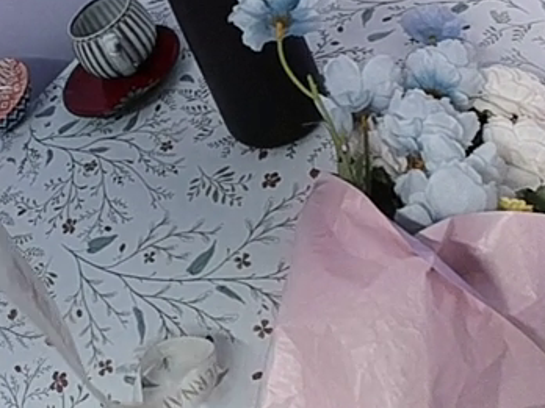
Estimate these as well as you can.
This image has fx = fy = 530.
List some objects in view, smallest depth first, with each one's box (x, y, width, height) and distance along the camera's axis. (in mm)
1. blue artificial flower: [395, 158, 103, 72]; 253 mm
2. blue artificial flower: [377, 89, 102, 83]; 291 mm
3. blue artificial flower: [404, 39, 80, 72]; 319 mm
4. white artificial flower: [368, 127, 39, 53]; 326 mm
5. blue artificial flower: [323, 55, 78, 59]; 352 mm
6. blue artificial flower: [399, 5, 66, 40]; 451 mm
7. dark red saucer: [63, 27, 117, 90]; 627 mm

